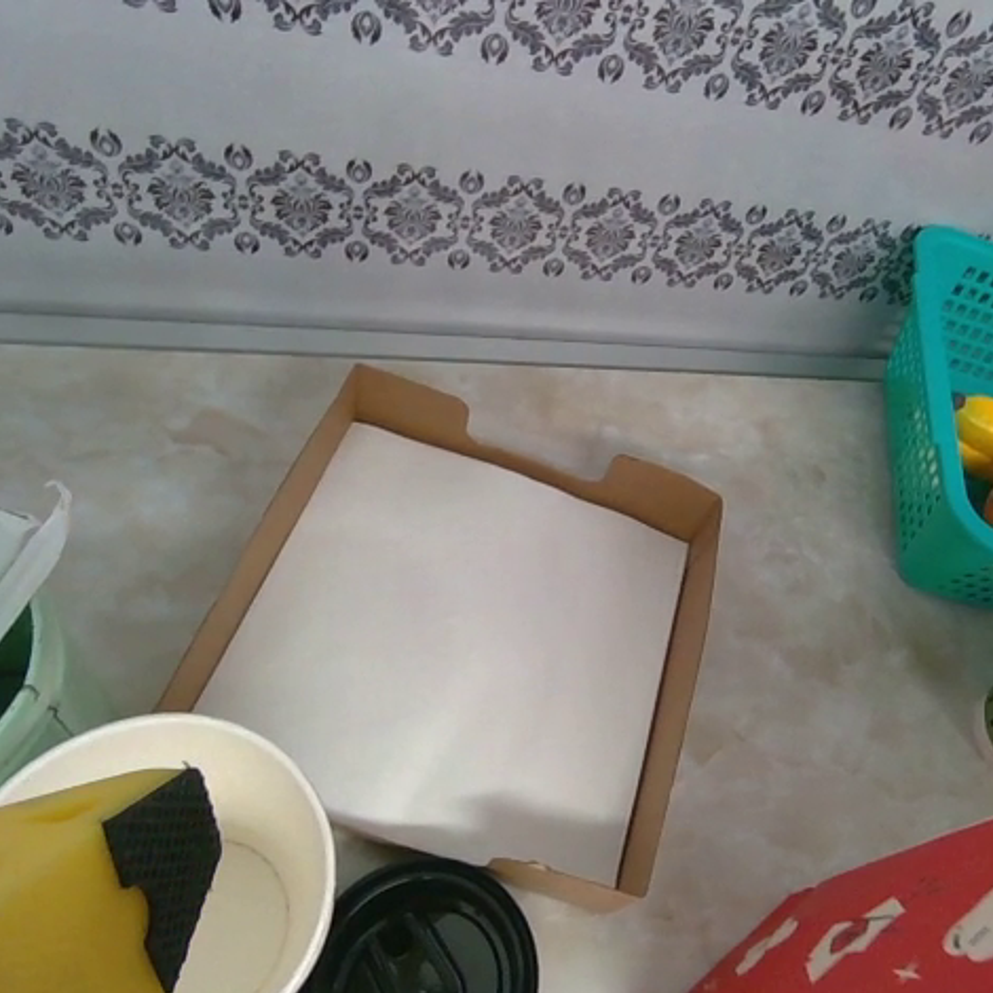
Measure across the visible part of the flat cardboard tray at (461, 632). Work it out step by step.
Physical size: about 21.3 cm
Opposite edges: (387, 842), (522, 455)
Apparent size = sqrt((522 - 387)^2 + (842 - 455)^2) = 410 px
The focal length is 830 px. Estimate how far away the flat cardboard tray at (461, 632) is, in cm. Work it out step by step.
Depth = focal length * physical size / apparent size = 830 * 21.3 / 410 = 43.1 cm
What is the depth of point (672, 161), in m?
0.47
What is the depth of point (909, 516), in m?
0.51
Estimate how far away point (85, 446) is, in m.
0.42
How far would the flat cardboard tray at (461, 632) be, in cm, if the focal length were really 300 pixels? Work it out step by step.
Depth = focal length * physical size / apparent size = 300 * 21.3 / 410 = 15.6 cm
